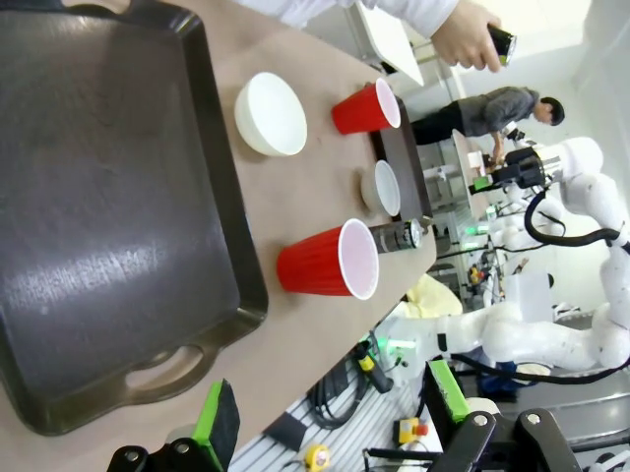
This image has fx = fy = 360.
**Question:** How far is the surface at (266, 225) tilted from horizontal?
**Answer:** approx. 0°

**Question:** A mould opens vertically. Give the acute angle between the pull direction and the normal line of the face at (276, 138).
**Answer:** approx. 2°

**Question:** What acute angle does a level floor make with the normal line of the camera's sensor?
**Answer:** approx. 33°

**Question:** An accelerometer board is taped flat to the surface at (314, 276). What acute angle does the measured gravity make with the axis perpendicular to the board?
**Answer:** approx. 79°

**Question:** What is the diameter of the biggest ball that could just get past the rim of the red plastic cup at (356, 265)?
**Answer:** approx. 87 mm

